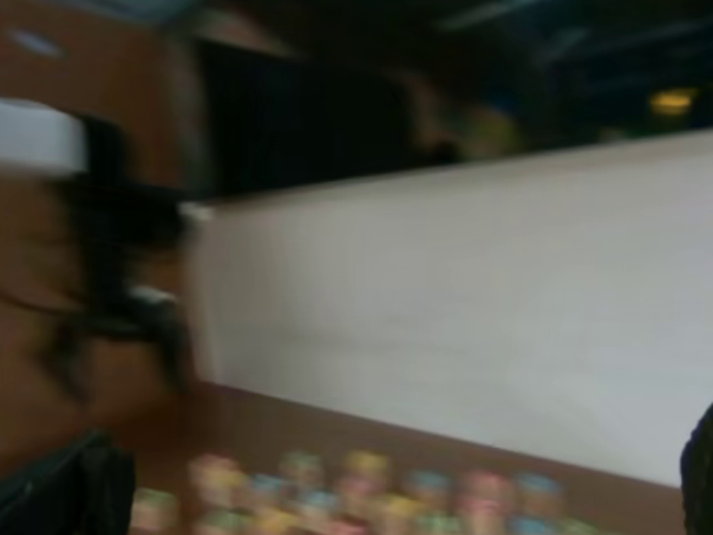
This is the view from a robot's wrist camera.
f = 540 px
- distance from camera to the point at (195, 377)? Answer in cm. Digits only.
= 116.9
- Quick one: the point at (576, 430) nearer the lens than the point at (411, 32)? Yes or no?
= yes
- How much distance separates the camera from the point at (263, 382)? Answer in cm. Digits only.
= 105.7
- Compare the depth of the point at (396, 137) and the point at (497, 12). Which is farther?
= point at (396, 137)
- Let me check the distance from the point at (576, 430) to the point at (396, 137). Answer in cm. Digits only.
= 81.6
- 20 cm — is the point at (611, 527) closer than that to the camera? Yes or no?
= no
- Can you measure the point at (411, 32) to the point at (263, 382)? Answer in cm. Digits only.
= 82.7
